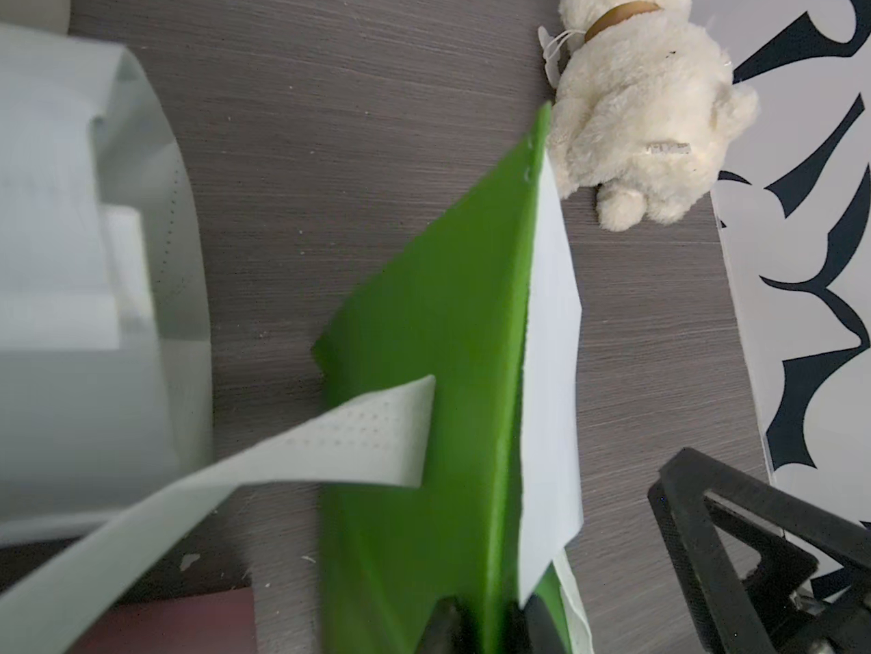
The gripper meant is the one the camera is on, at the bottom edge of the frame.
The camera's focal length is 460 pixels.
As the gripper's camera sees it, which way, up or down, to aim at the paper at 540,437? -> up
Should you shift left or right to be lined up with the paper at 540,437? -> right
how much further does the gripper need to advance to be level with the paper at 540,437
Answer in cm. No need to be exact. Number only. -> 2
